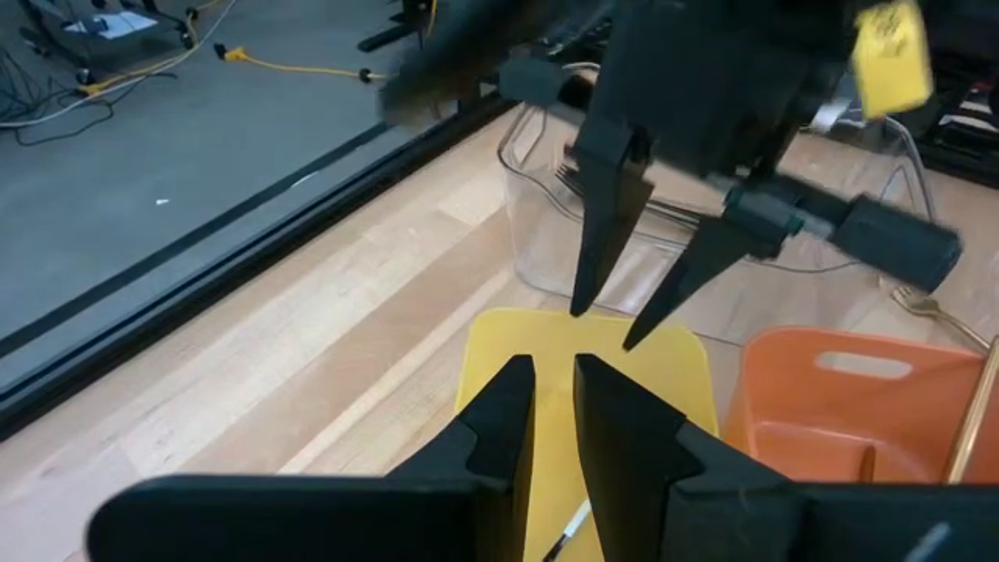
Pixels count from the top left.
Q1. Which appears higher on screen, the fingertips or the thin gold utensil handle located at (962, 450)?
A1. The fingertips.

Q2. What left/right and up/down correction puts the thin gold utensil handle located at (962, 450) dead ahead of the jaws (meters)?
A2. 0.20 m right; 0.09 m down.

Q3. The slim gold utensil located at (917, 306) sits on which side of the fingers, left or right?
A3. Right.

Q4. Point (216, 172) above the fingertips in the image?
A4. Yes.

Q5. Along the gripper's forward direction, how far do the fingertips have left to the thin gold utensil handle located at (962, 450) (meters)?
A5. 0.09 m.

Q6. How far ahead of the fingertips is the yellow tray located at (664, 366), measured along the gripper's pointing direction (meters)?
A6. 0.17 m.

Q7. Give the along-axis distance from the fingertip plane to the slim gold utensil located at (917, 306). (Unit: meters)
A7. 0.25 m.

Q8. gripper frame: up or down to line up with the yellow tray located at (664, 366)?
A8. Down.

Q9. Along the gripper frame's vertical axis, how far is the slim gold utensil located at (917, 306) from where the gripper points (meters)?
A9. 0.08 m down.

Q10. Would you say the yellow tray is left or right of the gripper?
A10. Right.

